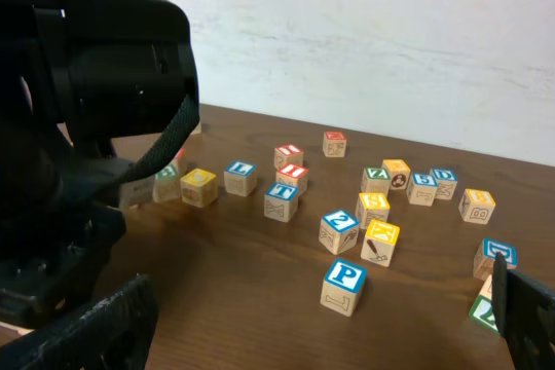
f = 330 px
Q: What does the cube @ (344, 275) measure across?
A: 3.1 centimeters
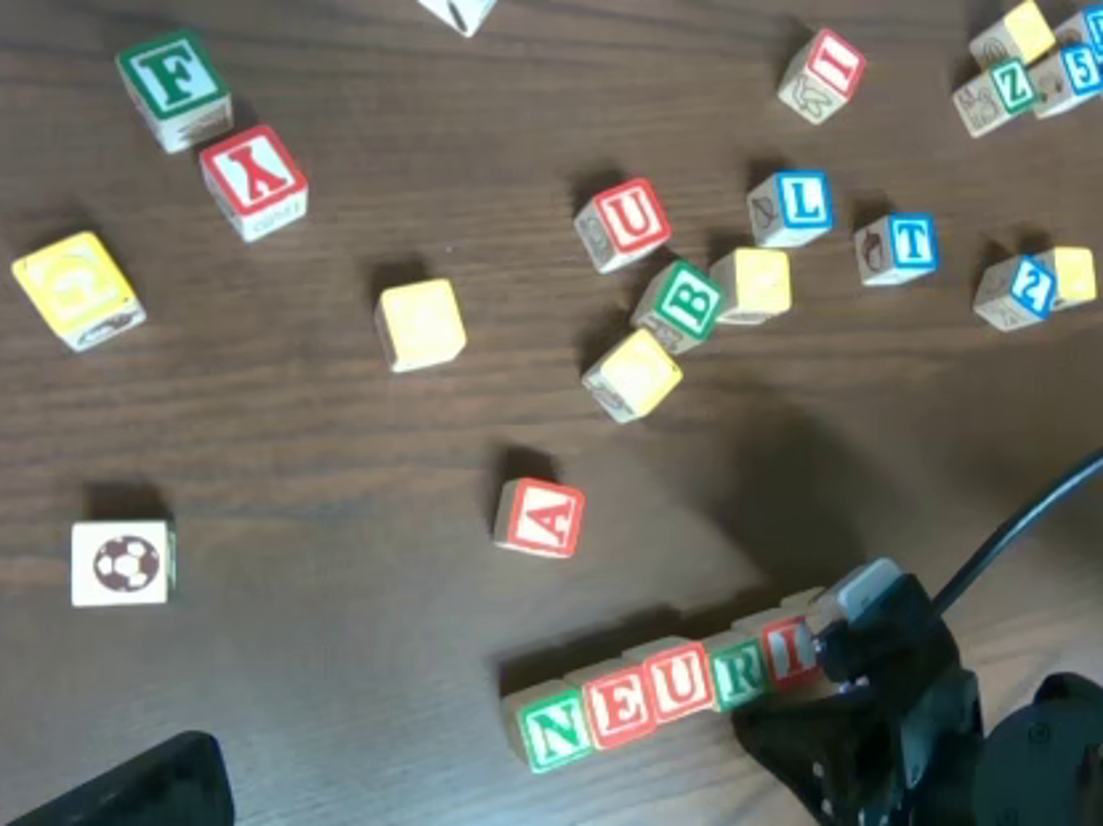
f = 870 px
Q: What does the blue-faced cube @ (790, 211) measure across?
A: 4.2 centimeters
